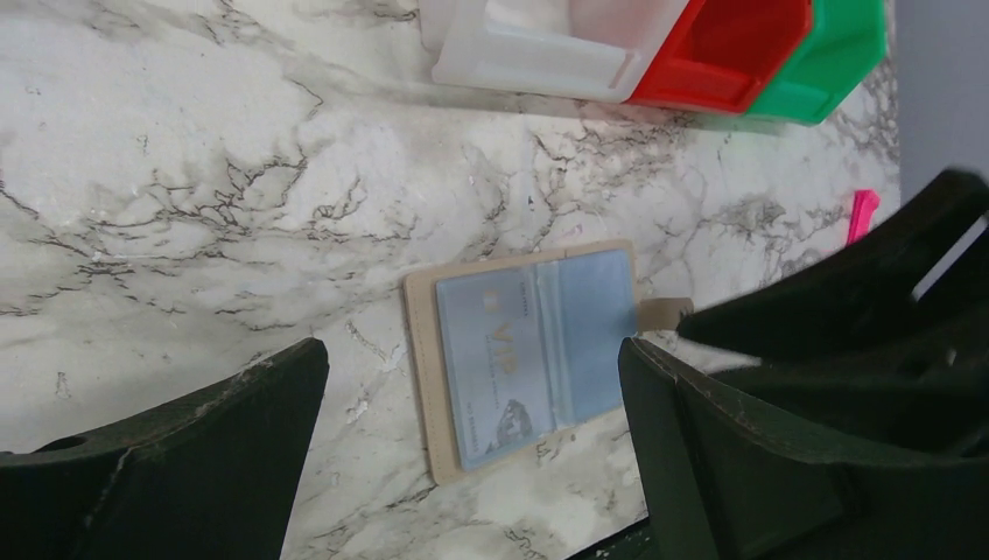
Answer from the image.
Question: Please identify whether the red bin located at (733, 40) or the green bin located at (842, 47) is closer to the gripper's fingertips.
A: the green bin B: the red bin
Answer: B

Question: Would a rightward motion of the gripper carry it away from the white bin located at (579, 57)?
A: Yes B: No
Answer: B

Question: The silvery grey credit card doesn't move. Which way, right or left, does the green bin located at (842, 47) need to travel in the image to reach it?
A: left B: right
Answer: A

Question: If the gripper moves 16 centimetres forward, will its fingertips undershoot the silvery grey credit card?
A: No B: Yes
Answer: A

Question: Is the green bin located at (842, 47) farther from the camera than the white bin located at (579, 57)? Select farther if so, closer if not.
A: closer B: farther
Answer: B

